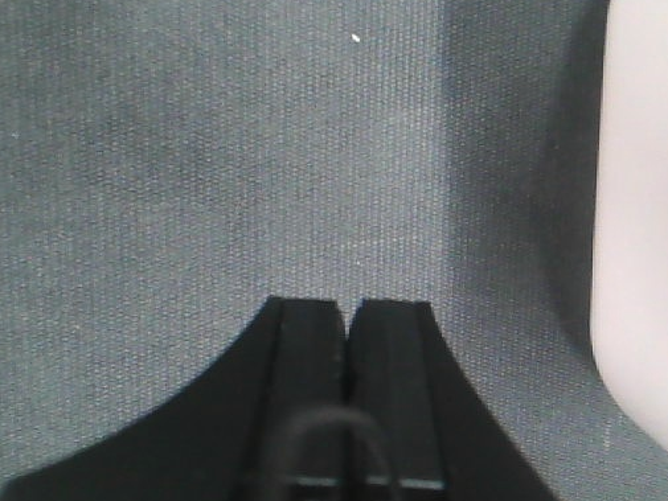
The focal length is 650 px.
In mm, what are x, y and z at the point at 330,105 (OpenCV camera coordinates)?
(-1, -50, 221)

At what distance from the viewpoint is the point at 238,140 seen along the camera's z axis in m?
0.217

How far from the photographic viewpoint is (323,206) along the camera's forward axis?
229 mm

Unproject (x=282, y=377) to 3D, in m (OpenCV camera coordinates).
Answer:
(-0.007, 0.017, 0.091)

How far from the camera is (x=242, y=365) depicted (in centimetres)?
9.2

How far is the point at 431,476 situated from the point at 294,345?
0.032 m

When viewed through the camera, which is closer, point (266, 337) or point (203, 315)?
point (266, 337)

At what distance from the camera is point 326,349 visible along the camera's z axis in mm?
99

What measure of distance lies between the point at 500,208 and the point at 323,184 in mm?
67

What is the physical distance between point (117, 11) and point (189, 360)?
118 mm

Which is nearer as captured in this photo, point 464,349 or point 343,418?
point 343,418

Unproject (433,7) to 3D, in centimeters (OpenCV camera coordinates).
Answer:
(3.4, -8.4, 22.0)

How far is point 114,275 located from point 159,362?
34mm

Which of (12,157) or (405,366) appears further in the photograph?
(12,157)

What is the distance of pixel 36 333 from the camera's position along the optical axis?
0.217m

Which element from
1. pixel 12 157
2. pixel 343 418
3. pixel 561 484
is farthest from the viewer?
pixel 561 484

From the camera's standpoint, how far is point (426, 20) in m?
0.221

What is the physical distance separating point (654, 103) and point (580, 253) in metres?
0.096

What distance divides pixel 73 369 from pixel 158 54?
0.108m

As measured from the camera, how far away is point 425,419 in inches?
3.28

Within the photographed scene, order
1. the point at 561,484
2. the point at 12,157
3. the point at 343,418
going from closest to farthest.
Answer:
the point at 343,418
the point at 12,157
the point at 561,484

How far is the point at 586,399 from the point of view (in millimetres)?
260

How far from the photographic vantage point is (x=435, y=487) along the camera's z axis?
0.237 feet
